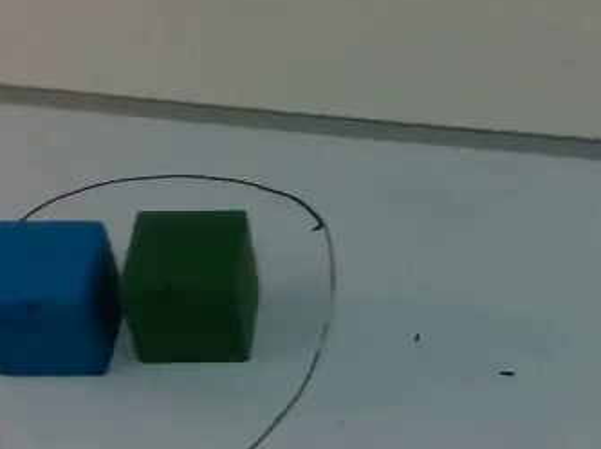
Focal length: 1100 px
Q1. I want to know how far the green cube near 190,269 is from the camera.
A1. ~46.6 cm

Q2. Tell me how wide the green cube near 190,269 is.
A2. ~6.3 cm

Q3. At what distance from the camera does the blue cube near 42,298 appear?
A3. ~46.2 cm

